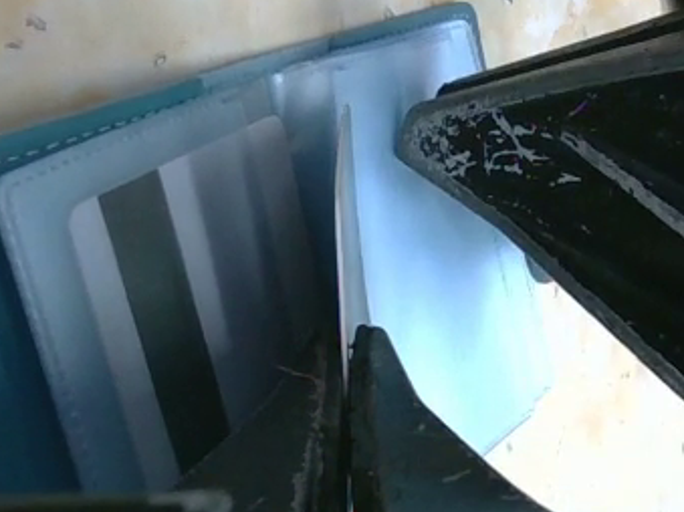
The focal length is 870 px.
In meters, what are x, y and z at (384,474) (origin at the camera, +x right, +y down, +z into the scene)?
(0.004, 0.021, 0.083)

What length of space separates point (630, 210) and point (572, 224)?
12mm

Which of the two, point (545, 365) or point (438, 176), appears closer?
point (438, 176)

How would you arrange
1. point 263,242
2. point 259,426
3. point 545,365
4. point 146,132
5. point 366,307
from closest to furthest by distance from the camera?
point 259,426 → point 146,132 → point 263,242 → point 366,307 → point 545,365

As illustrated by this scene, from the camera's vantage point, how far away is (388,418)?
0.099m

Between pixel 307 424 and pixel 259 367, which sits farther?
pixel 259 367

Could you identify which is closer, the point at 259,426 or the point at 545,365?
the point at 259,426

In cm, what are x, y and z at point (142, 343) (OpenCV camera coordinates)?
(-2.6, 1.1, 11.5)

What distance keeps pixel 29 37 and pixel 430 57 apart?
0.092m

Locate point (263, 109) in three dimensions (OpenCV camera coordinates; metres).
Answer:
(-0.013, -0.024, 0.140)

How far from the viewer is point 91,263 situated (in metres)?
0.108

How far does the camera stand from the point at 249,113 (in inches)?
5.35

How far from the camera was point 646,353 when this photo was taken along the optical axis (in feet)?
0.486

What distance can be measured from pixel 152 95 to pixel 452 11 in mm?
99

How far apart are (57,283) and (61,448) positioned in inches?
0.81

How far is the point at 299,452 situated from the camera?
0.089 m

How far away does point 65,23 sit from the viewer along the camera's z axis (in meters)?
0.123

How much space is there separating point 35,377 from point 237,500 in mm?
39

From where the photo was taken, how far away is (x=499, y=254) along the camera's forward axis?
202 millimetres

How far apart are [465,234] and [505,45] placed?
6.6 cm

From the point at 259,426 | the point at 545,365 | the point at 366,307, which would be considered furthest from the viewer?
the point at 545,365

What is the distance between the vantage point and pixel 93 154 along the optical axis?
4.32 inches

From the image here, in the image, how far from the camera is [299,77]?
15.1 centimetres
